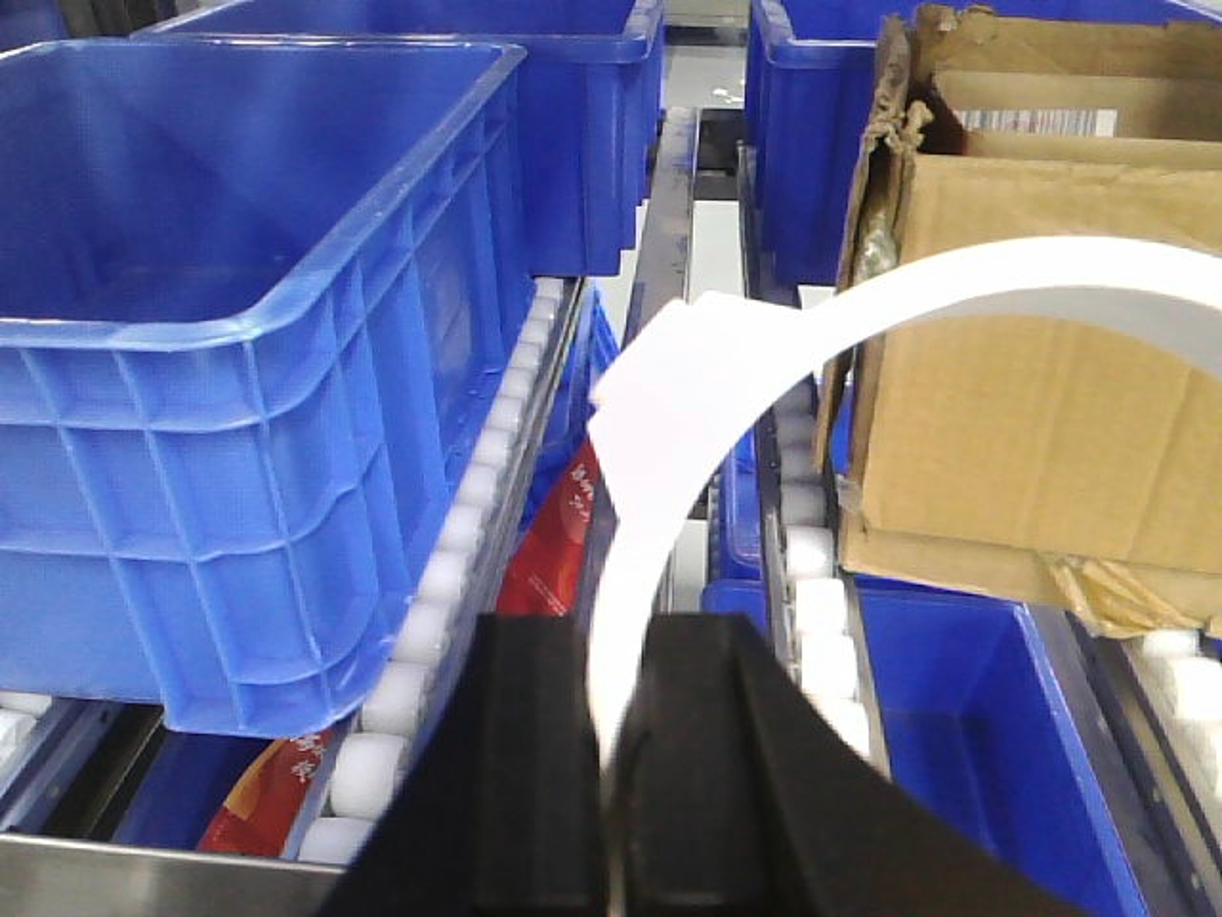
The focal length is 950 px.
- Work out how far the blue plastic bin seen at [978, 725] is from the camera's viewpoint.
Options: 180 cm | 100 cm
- 100 cm
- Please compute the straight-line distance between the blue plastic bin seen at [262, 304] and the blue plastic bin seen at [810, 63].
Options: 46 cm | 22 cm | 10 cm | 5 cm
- 46 cm
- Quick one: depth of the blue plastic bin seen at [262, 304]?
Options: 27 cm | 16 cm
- 27 cm
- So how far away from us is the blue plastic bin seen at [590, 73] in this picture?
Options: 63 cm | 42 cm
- 63 cm
